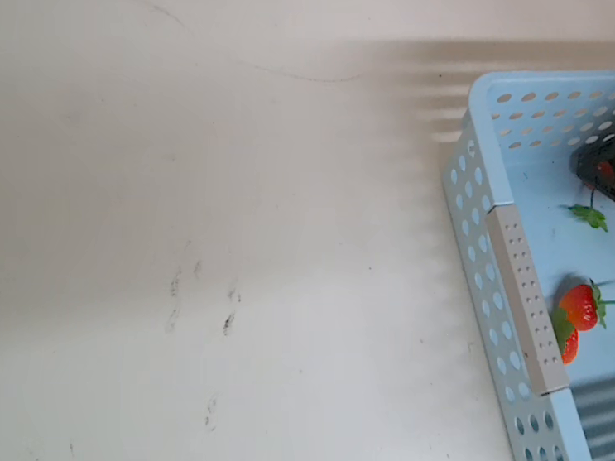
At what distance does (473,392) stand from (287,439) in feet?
0.325

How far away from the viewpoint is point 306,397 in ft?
0.933

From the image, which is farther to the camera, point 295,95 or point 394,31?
point 394,31

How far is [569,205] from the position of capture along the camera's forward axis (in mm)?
334

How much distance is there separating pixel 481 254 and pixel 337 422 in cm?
10.8

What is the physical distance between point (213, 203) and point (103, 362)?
86mm

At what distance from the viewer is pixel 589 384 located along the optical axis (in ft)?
0.969

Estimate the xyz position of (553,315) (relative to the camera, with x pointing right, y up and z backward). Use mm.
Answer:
(146, -48, -308)

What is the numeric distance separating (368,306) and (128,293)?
114mm

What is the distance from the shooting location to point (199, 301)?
0.296 meters

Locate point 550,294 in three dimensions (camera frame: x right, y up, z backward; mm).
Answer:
(147, -37, -313)

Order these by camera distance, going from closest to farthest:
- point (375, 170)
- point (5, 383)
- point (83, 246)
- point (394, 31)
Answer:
point (5, 383) → point (83, 246) → point (375, 170) → point (394, 31)

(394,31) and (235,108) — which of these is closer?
(235,108)

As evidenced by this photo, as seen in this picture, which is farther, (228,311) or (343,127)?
(343,127)

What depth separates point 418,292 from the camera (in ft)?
1.010

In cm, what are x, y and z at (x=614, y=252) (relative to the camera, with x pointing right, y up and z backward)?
(19.9, -1.4, -32.6)

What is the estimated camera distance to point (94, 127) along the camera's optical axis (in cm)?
32.2

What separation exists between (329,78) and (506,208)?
153mm

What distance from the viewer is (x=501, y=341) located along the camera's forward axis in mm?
272

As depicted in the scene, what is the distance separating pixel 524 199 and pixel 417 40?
0.402ft

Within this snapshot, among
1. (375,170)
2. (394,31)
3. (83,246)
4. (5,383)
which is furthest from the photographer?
(394,31)

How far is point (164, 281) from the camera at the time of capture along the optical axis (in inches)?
11.74

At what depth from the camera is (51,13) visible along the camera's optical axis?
1.119 feet
